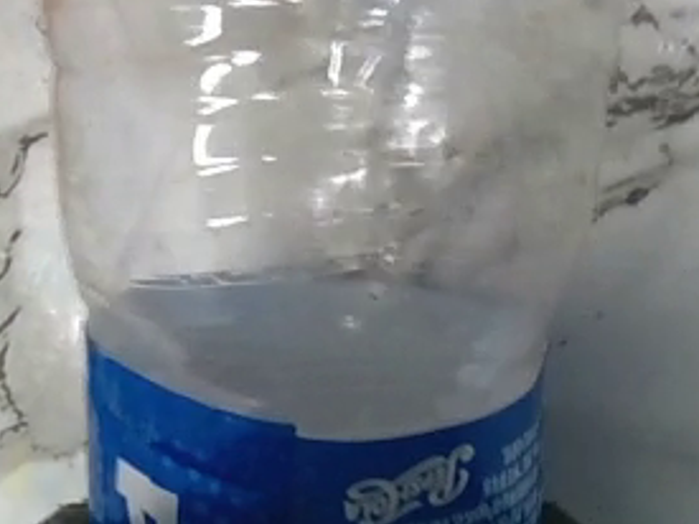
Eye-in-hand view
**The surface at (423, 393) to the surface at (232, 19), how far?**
6.2 centimetres

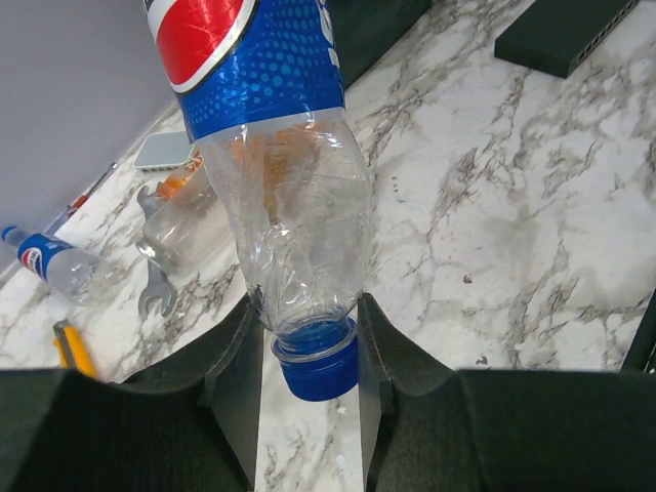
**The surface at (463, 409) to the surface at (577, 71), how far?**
57.6 centimetres

